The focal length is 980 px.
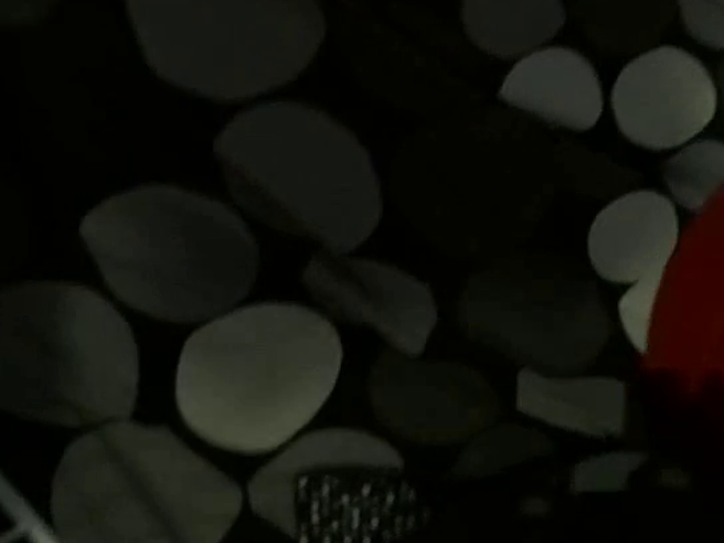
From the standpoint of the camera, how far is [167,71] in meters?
0.467

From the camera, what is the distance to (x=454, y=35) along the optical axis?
1.534ft

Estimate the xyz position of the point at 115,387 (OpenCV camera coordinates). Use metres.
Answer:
(-0.127, 0.062, 0.532)

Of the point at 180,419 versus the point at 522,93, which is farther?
the point at 180,419

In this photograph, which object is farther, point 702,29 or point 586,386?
point 586,386

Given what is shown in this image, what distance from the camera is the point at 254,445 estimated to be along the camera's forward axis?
549 mm

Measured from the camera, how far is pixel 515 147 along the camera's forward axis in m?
0.494

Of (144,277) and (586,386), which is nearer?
(144,277)

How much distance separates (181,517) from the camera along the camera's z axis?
22.36 inches

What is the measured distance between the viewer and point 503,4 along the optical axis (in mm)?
463

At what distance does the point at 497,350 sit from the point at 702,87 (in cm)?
17.7

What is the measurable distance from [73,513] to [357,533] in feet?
0.524

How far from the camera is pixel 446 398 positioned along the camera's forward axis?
545 mm

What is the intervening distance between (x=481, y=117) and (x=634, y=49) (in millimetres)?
83

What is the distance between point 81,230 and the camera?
0.494 m

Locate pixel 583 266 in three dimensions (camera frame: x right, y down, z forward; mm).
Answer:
(121, -3, 522)

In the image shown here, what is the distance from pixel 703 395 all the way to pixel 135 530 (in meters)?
0.473

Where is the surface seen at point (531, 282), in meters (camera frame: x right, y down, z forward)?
(0.092, 0.006, 0.523)

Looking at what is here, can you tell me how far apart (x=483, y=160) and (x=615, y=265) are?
0.097 metres

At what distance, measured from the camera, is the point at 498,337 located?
53.3cm

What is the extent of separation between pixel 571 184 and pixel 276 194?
0.151 meters
